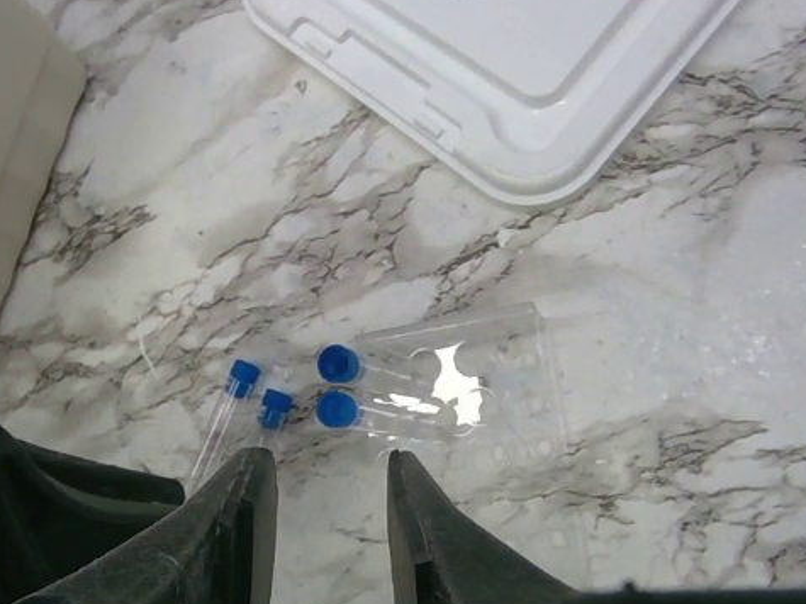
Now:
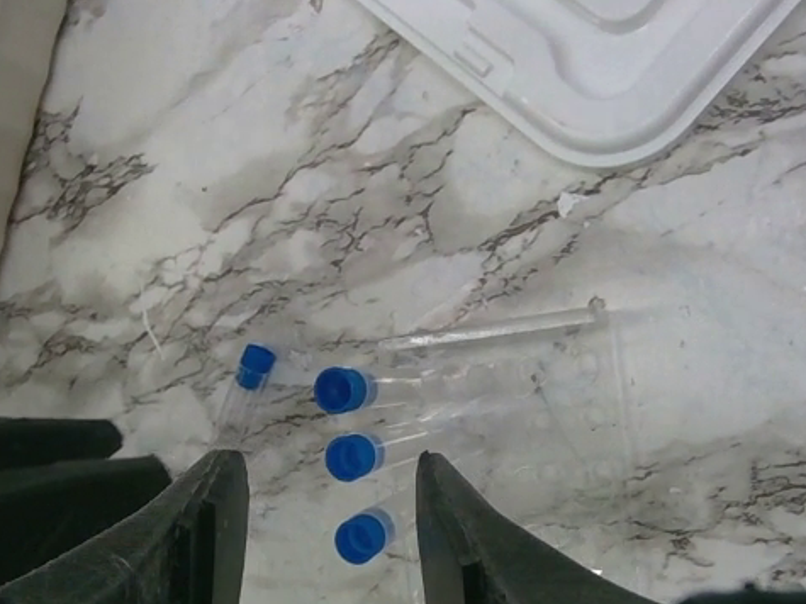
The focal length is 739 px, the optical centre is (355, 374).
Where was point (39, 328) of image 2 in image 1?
[39, 357]
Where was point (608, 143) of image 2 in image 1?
[534, 186]
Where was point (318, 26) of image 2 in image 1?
[302, 103]
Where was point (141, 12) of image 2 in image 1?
[151, 92]
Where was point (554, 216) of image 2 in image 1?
[494, 246]
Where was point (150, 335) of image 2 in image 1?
[145, 358]
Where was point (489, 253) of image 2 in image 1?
[443, 277]
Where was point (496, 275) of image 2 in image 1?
[449, 294]
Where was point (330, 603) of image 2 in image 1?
[306, 589]
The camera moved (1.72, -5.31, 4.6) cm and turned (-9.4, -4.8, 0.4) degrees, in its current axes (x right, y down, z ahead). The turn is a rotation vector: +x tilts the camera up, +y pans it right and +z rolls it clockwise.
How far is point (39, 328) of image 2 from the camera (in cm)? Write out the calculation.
Same point in image 1: (39, 357)
Lens distortion: small
With the camera's turn undone = (39, 357) rotated by (9.4, 4.8, -0.4) degrees = (105, 239)
Disparity in y = 239 − 328 = -89 px
Pixels from centre = 239 − 374 = -135 px
Depth = (focal length × move down − pixels from centre × move ahead) ÷ disparity = (739 × (-5.31) − (-135) × 4.6) ÷ (-89) = (-3924.09 − (-621)) ÷ (-89) = -3303.09 ÷ (-89) = 37.1 cm
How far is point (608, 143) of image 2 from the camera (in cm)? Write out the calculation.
Same point in image 1: (534, 186)
Lens distortion: small
With the camera's turn undone = (534, 186) rotated by (9.4, 4.8, -0.4) degrees = (612, 42)
Disparity in y = 42 − 143 = -101 px
Pixels from centre = 42 − 374 = -332 px
Depth = (focal length × move down − pixels from centre × move ahead) ÷ disparity = (739 × (-5.31) − (-332) × 4.6) ÷ (-101) = (-3924.09 − (-1527.2)) ÷ (-101) = -2396.89 ÷ (-101) = 23.7 cm
